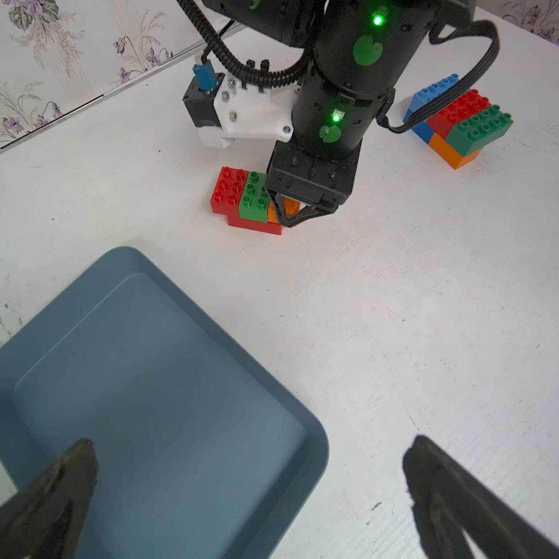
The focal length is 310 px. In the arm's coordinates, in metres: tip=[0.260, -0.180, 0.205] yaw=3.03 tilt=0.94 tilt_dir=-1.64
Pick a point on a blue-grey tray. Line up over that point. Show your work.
Blue-grey tray: pixel (123, 371)
Where the gripper would land: (267, 448)
Error right in the image ≈ -0.139 m
Error up in the image ≈ 0.063 m
Image right, in the arm's axes = (cos(yaw), sin(yaw)) = (cos(3.03), sin(3.03)) = (-0.994, 0.111)
Image up, in the arm's axes = (-sin(yaw), cos(yaw)) = (-0.111, -0.994)
Move = error right · image right + error up · image up = -0.139 · (-0.994, 0.111) + 0.063 · (-0.111, -0.994) = (0.131, -0.078) m
Goal = tip + move = (0.260, -0.180) + (0.131, -0.078) = (0.391, -0.258) m
Length of the move = √(0.131² + (-0.078)²) = 0.152 m
Lined up before moving (within 0.02 m)? 0.152 ≥ 0.02, so no
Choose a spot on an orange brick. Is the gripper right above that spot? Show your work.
Orange brick: pixel (449, 154)
Where the gripper would land: (267, 448)
Error right in the image ≈ 0.229 m
Error up in the image ≈ 0.297 m
Image right, in the arm's axes = (cos(yaw), sin(yaw)) = (cos(3.03), sin(3.03)) = (-0.994, 0.111)
Image up, in the arm's axes = (-sin(yaw), cos(yaw)) = (-0.111, -0.994)
Move = error right · image right + error up · image up = 0.229 · (-0.994, 0.111) + 0.297 · (-0.111, -0.994) = (-0.261, -0.270) m
Goal = tip + move = (0.260, -0.180) + (-0.261, -0.270) = (-0.001, -0.450) m
Length of the move = √((-0.261)² + (-0.270)²) = 0.376 m
Lined up (within 0.02 m)? 0.376 ≥ 0.02, so no
